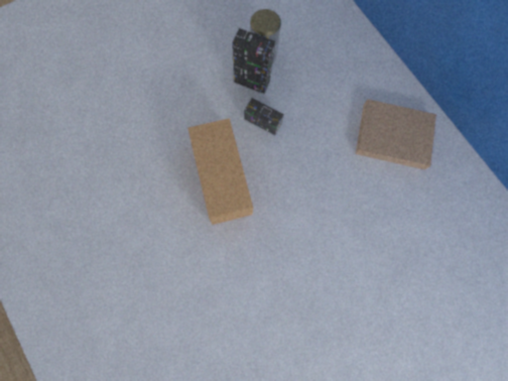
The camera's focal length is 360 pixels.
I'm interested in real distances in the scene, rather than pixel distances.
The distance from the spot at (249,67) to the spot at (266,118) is 4.4 in.
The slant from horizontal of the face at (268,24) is 0 degrees.
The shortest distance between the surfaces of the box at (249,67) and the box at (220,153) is 4.8 in.
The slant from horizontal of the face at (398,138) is 0 degrees.
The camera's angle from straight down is 15 degrees.
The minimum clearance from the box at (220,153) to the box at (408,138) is 10.3 in.
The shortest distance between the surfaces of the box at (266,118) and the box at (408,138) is 7.0 in.
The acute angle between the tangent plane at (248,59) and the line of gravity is 0 degrees.
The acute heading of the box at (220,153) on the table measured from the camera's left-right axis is 75 degrees.
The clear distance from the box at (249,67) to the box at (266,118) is 1.8 in.
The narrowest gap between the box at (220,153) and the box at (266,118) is 1.8 in.
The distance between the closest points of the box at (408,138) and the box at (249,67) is 8.9 in.
